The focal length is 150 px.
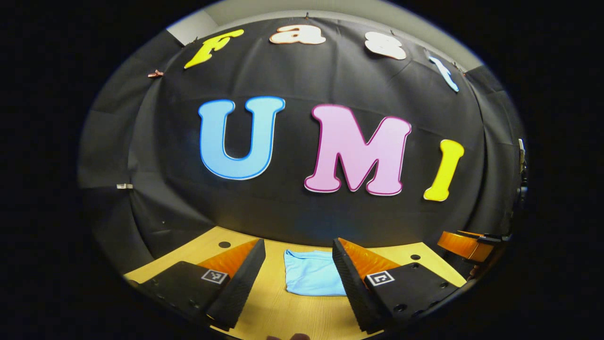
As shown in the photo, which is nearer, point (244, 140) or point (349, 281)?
point (349, 281)

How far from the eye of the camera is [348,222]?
1.679 ft

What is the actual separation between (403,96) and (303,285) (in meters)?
0.795

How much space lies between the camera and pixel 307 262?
0.490m

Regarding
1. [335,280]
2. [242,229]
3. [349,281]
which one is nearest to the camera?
[349,281]

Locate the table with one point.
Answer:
[283,317]

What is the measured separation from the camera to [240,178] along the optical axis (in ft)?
1.612

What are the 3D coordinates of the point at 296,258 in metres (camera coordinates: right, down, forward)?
(-0.020, 0.377, 0.510)

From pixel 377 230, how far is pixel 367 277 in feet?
1.851

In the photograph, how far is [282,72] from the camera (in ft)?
1.344

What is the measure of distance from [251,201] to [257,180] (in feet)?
0.317

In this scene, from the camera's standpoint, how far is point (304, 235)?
54.5cm

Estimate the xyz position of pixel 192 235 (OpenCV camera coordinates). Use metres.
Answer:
(-0.551, 0.352, 0.558)

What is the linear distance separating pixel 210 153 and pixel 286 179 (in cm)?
30.2

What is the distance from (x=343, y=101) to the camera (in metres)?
0.420

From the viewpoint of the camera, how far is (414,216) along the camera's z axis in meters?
0.487

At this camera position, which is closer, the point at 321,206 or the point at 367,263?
the point at 367,263

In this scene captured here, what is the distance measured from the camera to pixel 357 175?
0.463 metres
